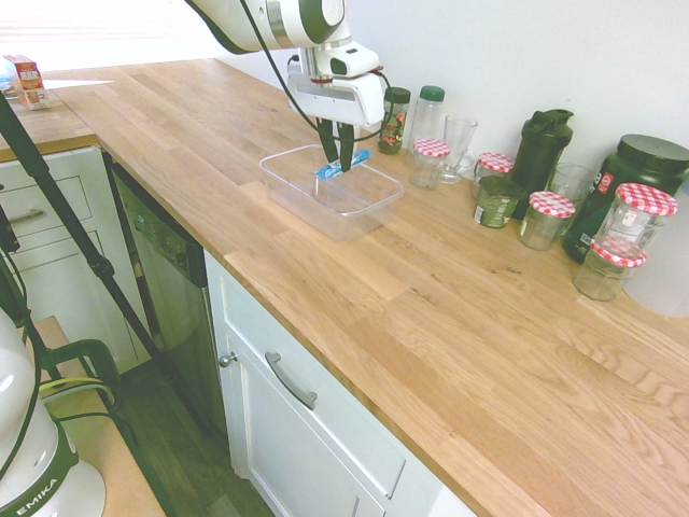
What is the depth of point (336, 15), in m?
0.56
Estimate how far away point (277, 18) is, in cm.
53.2
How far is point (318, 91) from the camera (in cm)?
70.5
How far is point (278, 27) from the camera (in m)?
0.54
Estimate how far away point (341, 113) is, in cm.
68.8
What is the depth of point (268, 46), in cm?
57.9
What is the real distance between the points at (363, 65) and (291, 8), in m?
0.14
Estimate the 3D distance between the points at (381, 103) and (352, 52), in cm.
8.7
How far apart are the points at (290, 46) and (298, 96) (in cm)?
16.7
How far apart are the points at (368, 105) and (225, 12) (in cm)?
23.1
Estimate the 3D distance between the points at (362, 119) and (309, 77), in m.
0.12
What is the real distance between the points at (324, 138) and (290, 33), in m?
0.23
